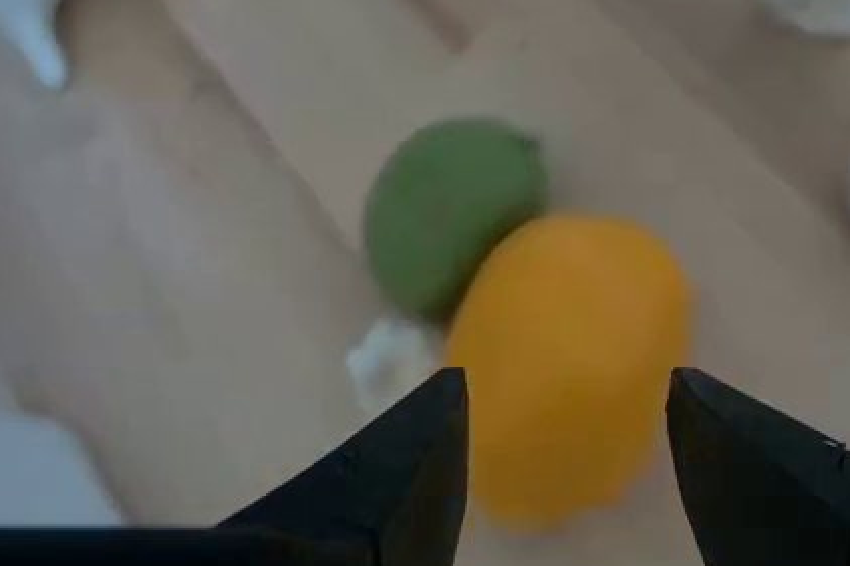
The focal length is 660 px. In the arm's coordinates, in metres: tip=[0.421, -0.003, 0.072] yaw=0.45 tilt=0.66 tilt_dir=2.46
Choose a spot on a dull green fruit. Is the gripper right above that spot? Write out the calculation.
Dull green fruit: at (448, 212)
Where the gripper would land: (613, 403)
Offset right in the image: about -0.045 m
Offset up in the image: about 0.050 m
Image right, in the arm's axes = (cos(yaw), sin(yaw)) = (cos(0.45), sin(0.45)) = (0.900, 0.435)
Image up, in the arm's axes = (-sin(yaw), cos(yaw)) = (-0.435, 0.900)
Move = offset right * image right + offset up * image up = -0.045 * (0.900, 0.435) + 0.050 * (-0.435, 0.900) = (-0.062, 0.025) m
Goal = tip + move = (0.421, -0.003) + (-0.062, 0.025) = (0.359, 0.022) m
Length of the move = sqrt((-0.062)^2 + 0.025^2) = 0.067 m
Lined up (within 0.02 m)? 0.067 >= 0.02, so no
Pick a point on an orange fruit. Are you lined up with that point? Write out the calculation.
Orange fruit: at (564, 363)
Where the gripper would land: (613, 403)
Offset right in the image: about -0.010 m
Offset up in the image: about 0.008 m
Image right, in the arm's axes = (cos(yaw), sin(yaw)) = (cos(0.45), sin(0.45)) = (0.900, 0.435)
Image up, in the arm's axes = (-sin(yaw), cos(yaw)) = (-0.435, 0.900)
Move = offset right * image right + offset up * image up = -0.010 * (0.900, 0.435) + 0.008 * (-0.435, 0.900) = (-0.012, 0.003) m
Goal = tip + move = (0.421, -0.003) + (-0.012, 0.003) = (0.409, 0.000) m
Length of the move = sqrt((-0.012)^2 + 0.003^2) = 0.012 m
Lined up (within 0.02 m)? 0.012 < 0.02, so yes
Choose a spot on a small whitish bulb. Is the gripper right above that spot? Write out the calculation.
Small whitish bulb: at (391, 353)
Where the gripper would land: (613, 403)
Offset right in the image: about -0.067 m
Offset up in the image: about 0.016 m
Image right, in the arm's axes = (cos(yaw), sin(yaw)) = (cos(0.45), sin(0.45)) = (0.900, 0.435)
Image up, in the arm's axes = (-sin(yaw), cos(yaw)) = (-0.435, 0.900)
Move = offset right * image right + offset up * image up = -0.067 * (0.900, 0.435) + 0.016 * (-0.435, 0.900) = (-0.067, -0.015) m
Goal = tip + move = (0.421, -0.003) + (-0.067, -0.015) = (0.354, -0.018) m
Length of the move = sqrt((-0.067)^2 + (-0.015)^2) = 0.069 m
Lined up (within 0.02 m)? 0.069 >= 0.02, so no
